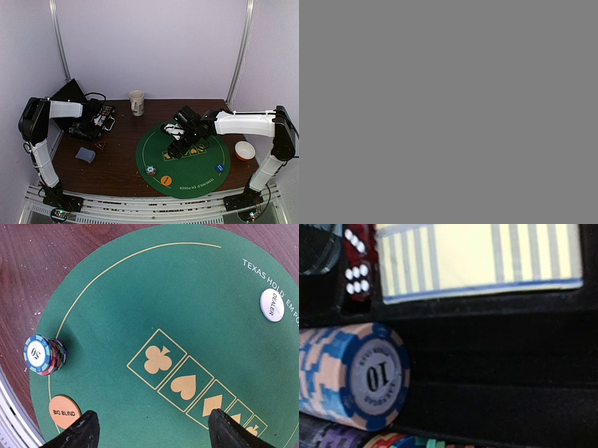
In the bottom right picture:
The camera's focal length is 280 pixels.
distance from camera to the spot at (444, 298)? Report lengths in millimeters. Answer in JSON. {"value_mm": 86}
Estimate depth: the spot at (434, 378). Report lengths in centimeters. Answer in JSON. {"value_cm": 11.5}
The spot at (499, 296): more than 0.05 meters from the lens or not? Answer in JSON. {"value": true}
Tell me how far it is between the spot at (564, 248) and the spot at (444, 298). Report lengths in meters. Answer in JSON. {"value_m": 0.039}
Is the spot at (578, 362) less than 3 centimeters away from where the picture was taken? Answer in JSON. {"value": false}
